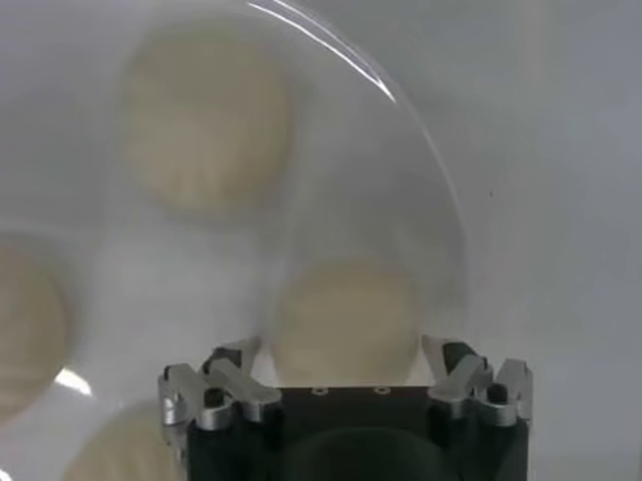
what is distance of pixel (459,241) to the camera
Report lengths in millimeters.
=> 267 millimeters
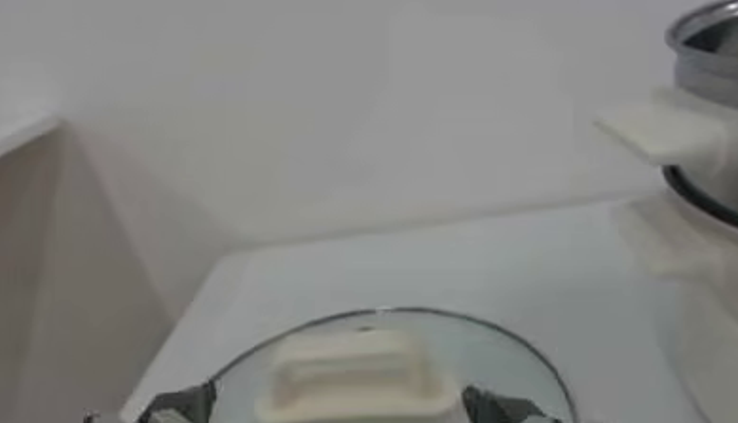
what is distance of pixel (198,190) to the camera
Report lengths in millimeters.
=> 748 millimeters
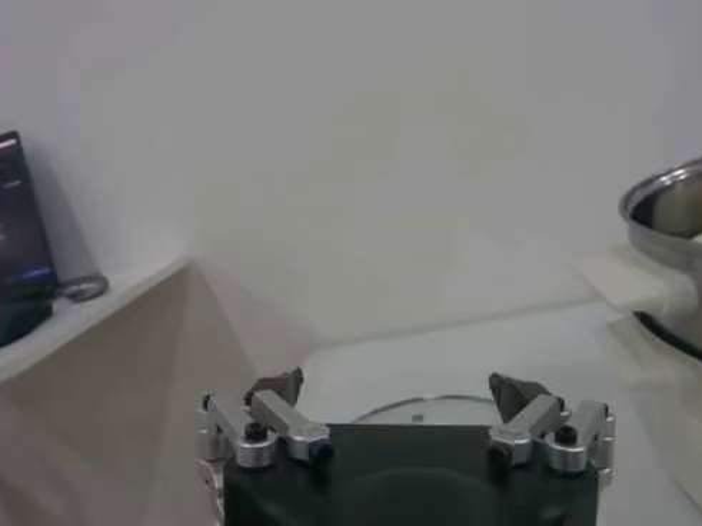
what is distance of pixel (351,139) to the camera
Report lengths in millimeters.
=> 683 millimeters
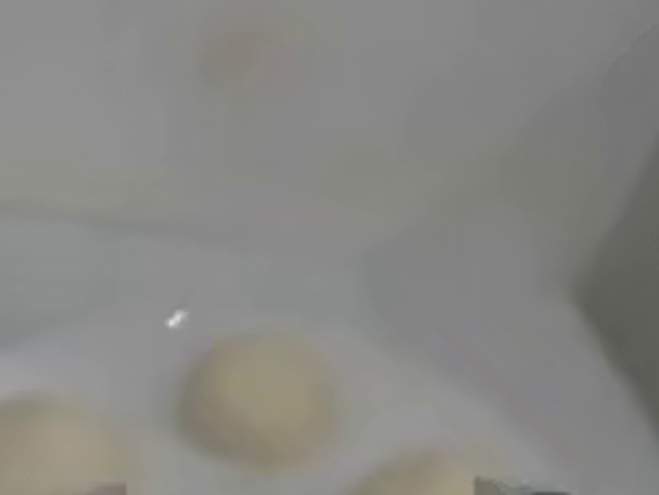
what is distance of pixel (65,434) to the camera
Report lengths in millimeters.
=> 394 millimeters
